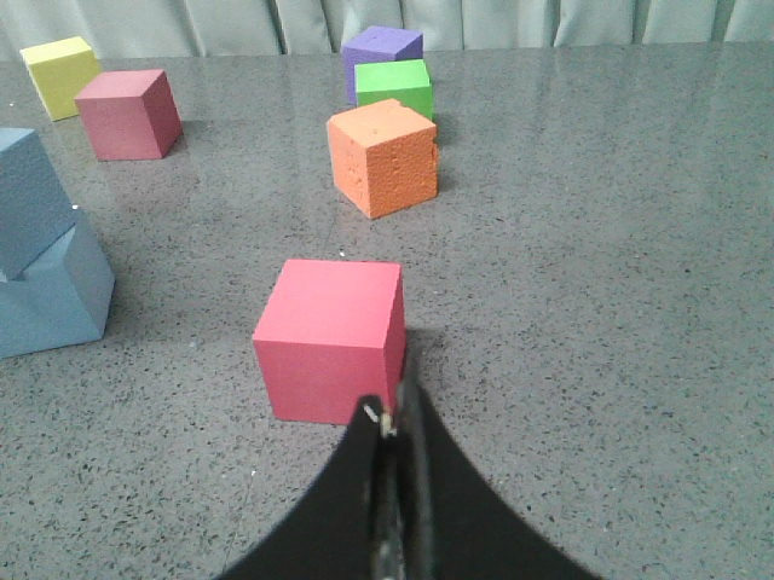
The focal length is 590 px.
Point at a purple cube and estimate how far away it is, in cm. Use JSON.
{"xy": [380, 42], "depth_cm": 57.5}
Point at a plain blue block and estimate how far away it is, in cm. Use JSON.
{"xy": [36, 208], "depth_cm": 32.7}
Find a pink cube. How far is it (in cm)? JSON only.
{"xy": [329, 338], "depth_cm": 27.0}
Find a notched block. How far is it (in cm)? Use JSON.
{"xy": [382, 145], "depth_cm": 41.4}
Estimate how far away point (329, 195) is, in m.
0.48
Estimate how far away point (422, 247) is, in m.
0.42
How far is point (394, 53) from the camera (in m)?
0.55
